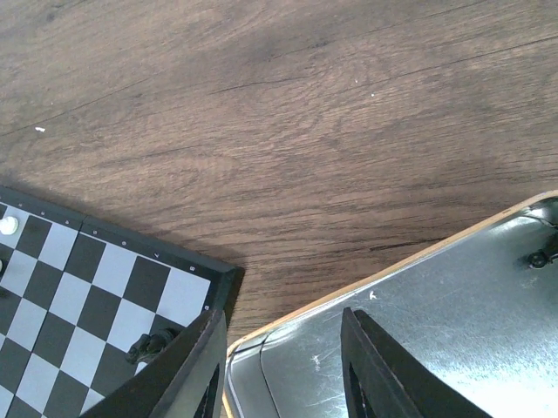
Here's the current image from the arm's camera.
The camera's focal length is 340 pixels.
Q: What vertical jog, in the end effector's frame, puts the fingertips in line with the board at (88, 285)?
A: Down by 9 centimetres.
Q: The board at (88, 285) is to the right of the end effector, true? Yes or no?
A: No.
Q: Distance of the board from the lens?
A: 25 centimetres.
